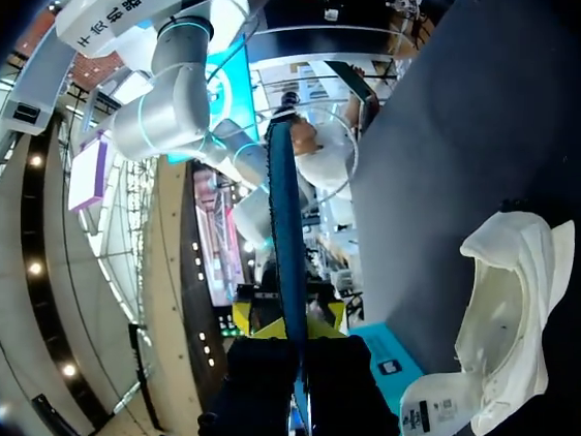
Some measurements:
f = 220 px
From the viewpoint of this photo, pixel (x=211, y=356) is 5.70m away.
The image puts pixel (x=367, y=206) at a depth of 0.75m.
The distance between the camera and pixel (x=222, y=270) comes out to 6.78m.
Pixel (x=257, y=179) sits 0.50m from the camera.
The extra depth of pixel (x=213, y=185) over pixel (x=190, y=368) is 2.21m.
Seen from the camera, pixel (x=447, y=227) lies at a depth of 0.29m.
The estimated distance from pixel (x=190, y=368) to pixel (x=222, y=270) is 3.34m.
